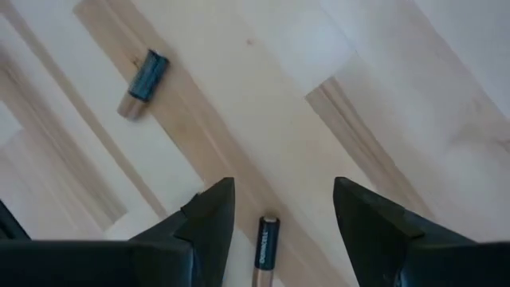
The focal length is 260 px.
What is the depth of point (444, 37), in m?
0.16
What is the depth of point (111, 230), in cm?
19.4
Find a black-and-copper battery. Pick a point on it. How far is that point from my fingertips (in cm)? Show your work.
Where the fingertips would meet: pixel (283, 191), depth ≈ 10.9 cm
Black-and-copper battery: pixel (268, 222), depth ≈ 16.9 cm
Ahead = object depth - fingertip depth = 16.9 - 10.9 = 6.0 cm
Right of the fingertips ≈ -0.4 cm
Down from the fingertips ≈ 3.0 cm
Straight-line distance = √(ahead² + right² + down²) = √(6.0² + (-0.4)² + 3.0²) = 6.7 cm
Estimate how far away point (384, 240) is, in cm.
6.9
